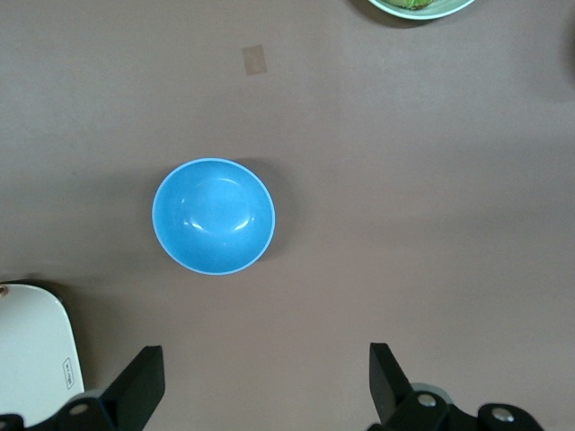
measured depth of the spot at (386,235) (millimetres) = 461
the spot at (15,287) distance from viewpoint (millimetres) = 427
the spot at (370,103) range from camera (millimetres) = 415
